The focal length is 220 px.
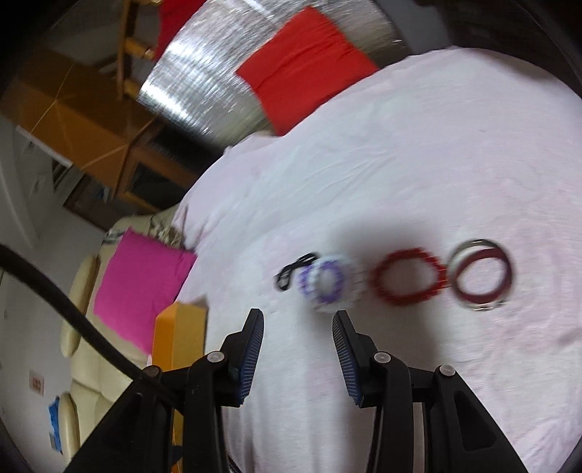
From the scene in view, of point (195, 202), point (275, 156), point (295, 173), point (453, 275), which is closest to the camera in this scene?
point (453, 275)

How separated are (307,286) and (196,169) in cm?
92.8

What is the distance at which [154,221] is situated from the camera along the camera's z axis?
2.795 feet

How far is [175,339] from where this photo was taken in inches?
13.17

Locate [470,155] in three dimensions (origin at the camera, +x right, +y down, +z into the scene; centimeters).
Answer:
(18.5, -10.6, 16.3)

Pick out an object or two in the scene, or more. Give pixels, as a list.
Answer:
- red beaded bracelet (409, 277)
- purple-and-white bracelet (329, 282)

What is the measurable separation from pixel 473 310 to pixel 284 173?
0.400 metres

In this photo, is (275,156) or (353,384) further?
(275,156)

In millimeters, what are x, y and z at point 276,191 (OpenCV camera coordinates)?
(-35, -124, 415)

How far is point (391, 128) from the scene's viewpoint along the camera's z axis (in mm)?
261

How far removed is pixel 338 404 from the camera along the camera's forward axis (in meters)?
0.167

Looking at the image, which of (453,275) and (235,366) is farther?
(453,275)

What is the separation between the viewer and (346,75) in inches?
18.60

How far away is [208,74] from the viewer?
0.628 meters

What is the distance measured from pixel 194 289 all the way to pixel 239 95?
779mm

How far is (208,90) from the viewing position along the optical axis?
69.4cm

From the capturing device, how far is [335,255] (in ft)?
0.796

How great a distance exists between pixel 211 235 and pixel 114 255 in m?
0.432
